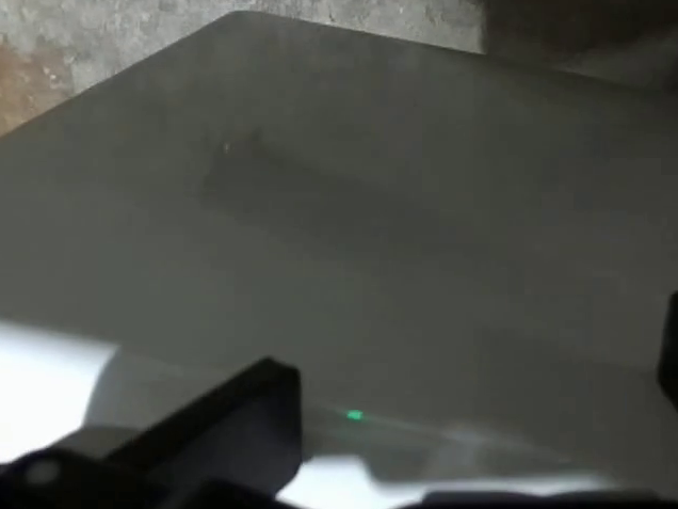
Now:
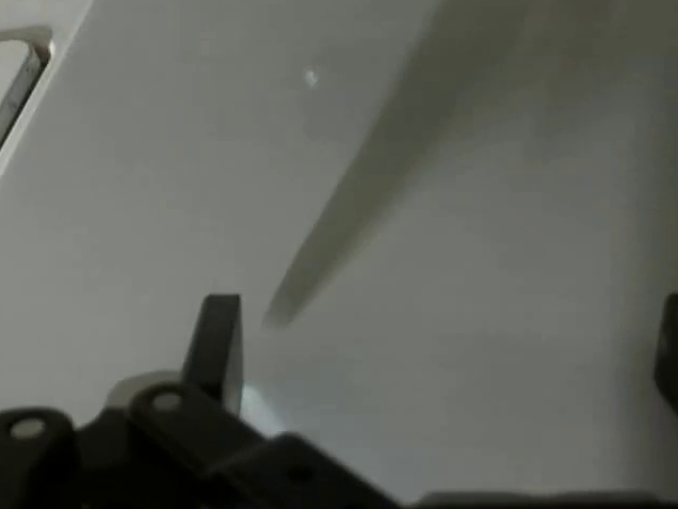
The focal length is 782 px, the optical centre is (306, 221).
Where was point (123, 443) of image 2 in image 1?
on the gripper
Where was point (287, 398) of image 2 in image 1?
out of view
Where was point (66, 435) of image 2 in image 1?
on the gripper
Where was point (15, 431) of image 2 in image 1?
on the gripper
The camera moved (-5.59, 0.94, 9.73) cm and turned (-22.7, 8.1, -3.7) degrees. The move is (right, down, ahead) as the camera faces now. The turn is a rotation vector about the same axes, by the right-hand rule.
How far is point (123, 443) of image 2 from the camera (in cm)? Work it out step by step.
Same point in image 1: it moves with the camera, so can't triangulate
Estimated depth ≈ 11.2 cm
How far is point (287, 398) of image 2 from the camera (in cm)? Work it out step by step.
Same point in image 1: out of view, so can't triangulate
Estimated depth ≈ 17.7 cm
